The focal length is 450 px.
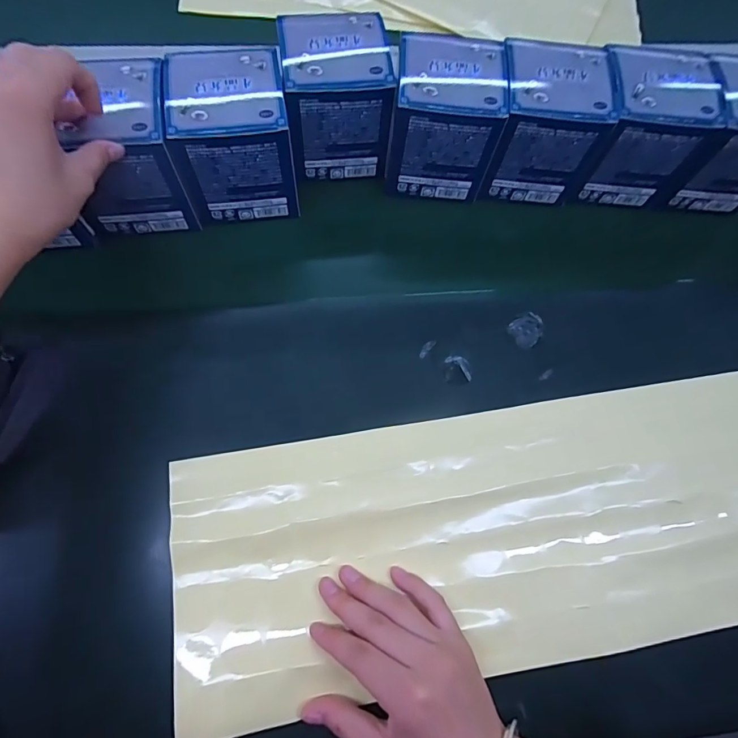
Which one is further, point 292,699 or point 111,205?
point 111,205

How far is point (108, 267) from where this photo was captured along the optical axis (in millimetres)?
361

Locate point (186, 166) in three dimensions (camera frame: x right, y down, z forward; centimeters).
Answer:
(-13.0, -14.4, 31.6)

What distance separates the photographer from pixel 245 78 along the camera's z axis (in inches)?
12.24

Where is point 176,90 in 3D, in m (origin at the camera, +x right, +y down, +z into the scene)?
(-0.131, -0.190, 0.303)

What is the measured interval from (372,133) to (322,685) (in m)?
0.391

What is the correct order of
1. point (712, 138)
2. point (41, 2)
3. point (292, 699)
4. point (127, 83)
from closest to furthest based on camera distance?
point (292, 699), point (127, 83), point (712, 138), point (41, 2)

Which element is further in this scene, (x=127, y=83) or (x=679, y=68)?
(x=679, y=68)

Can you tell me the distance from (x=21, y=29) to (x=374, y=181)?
2.646 ft

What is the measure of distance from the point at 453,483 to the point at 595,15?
1.722 feet

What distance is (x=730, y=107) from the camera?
0.333 metres

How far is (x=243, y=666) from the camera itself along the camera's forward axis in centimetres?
27.2

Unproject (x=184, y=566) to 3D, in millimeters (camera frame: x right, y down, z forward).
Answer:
(-119, 128, 288)

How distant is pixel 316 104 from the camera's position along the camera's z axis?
1.077 ft

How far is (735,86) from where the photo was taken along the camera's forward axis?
342 millimetres

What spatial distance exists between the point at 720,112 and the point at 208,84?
14.67 inches

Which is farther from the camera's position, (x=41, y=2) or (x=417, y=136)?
(x=41, y=2)

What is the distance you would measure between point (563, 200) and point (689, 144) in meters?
0.095

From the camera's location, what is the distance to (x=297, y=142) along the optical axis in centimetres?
35.8

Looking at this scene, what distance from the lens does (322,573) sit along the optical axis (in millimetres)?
290

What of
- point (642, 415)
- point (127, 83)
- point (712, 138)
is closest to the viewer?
point (127, 83)

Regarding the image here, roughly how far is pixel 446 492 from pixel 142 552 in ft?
0.773

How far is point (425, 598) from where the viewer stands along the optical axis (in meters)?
0.279
